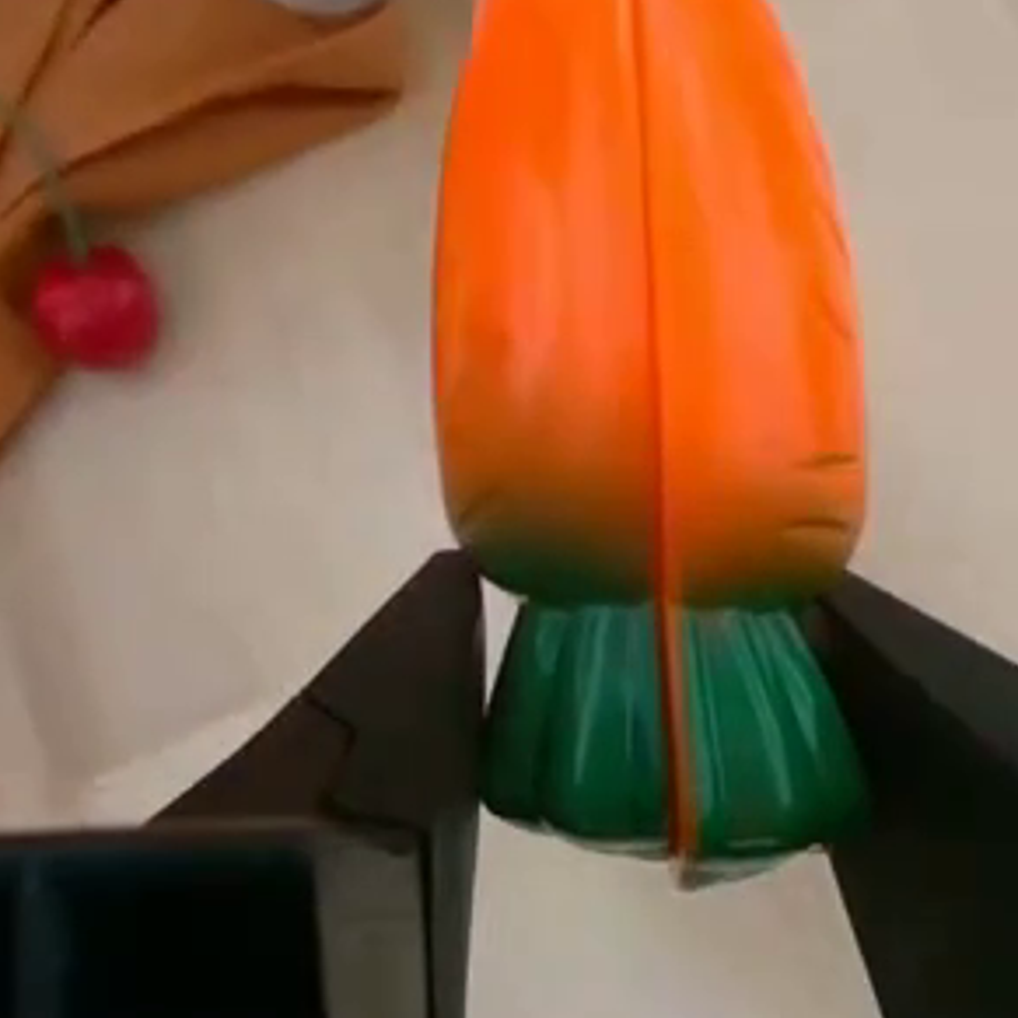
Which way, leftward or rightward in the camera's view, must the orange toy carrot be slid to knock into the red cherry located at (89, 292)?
leftward
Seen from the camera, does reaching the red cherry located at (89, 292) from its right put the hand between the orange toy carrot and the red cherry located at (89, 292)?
yes
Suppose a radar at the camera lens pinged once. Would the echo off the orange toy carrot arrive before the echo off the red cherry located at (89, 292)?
yes
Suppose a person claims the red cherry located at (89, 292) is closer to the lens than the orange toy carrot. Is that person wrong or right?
wrong
